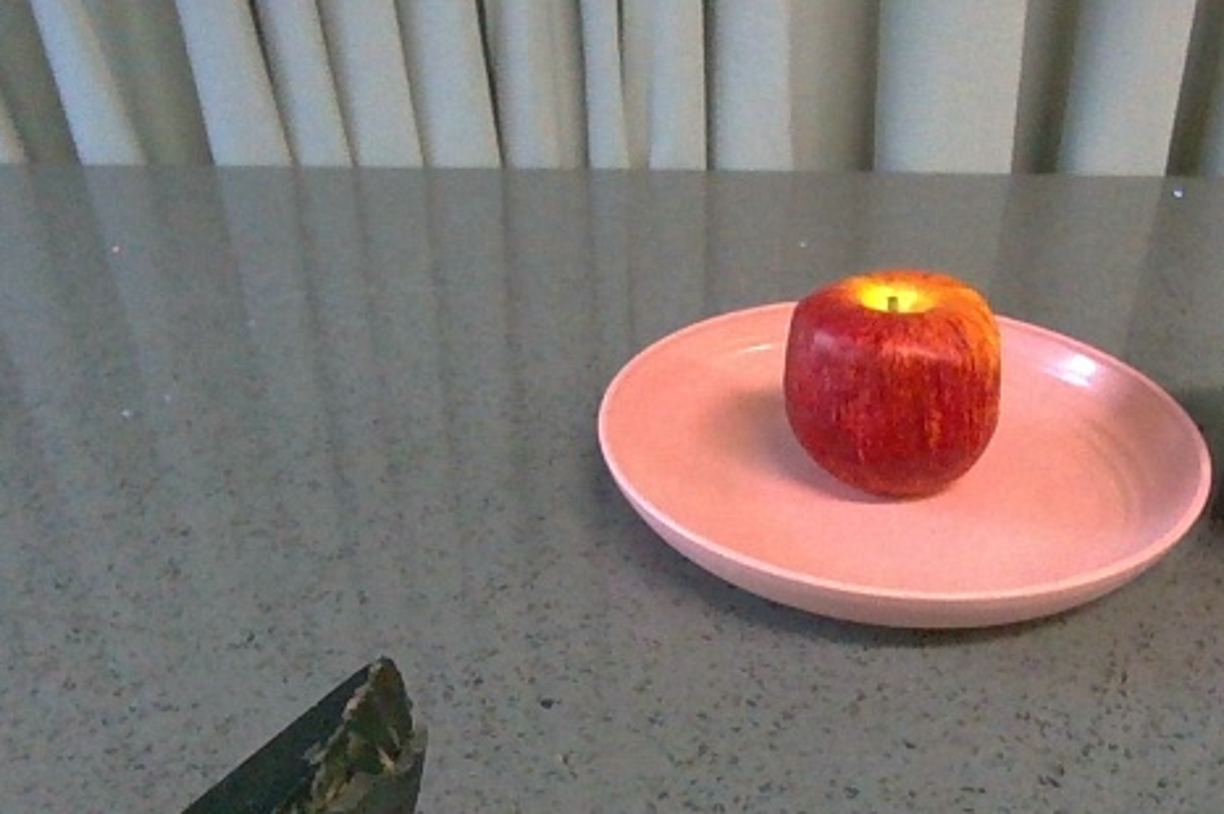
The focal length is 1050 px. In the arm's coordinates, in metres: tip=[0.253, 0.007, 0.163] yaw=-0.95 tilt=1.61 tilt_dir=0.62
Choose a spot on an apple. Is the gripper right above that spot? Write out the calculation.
Apple: pixel (891, 353)
Spot straight below the gripper: below the image
Offset right in the image ~ 0.040 m
Offset up in the image ~ 0.206 m
Image right, in the arm's axes = (cos(yaw), sin(yaw)) = (cos(-0.95), sin(-0.95)) = (0.582, -0.813)
Image up, in the arm's axes = (-sin(yaw), cos(yaw)) = (0.813, 0.582)
Move = offset right * image right + offset up * image up = 0.040 * (0.582, -0.813) + 0.206 * (0.813, 0.582) = (0.191, 0.087) m
New position = tip + move = (0.253, 0.007) + (0.191, 0.087) = (0.444, 0.094) m
Distance to move = sqrt(0.191**2 + 0.087**2) = 0.210 m
Lined up (within 0.02 m)? 0.210 >= 0.02, so no
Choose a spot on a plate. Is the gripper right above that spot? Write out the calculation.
Plate: pixel (1091, 479)
Spot straight below the gripper: below the image
Offset right in the image ~ 0.116 m
Offset up in the image ~ 0.227 m
Image right, in the arm's axes = (cos(yaw), sin(yaw)) = (cos(-0.95), sin(-0.95)) = (0.582, -0.813)
Image up, in the arm's axes = (-sin(yaw), cos(yaw)) = (0.813, 0.582)
Move = offset right * image right + offset up * image up = 0.116 * (0.582, -0.813) + 0.227 * (0.813, 0.582) = (0.252, 0.038) m
New position = tip + move = (0.253, 0.007) + (0.252, 0.038) = (0.505, 0.045) m
Distance to move = sqrt(0.252**2 + 0.038**2) = 0.255 m
Lined up (within 0.02 m)? 0.255 >= 0.02, so no
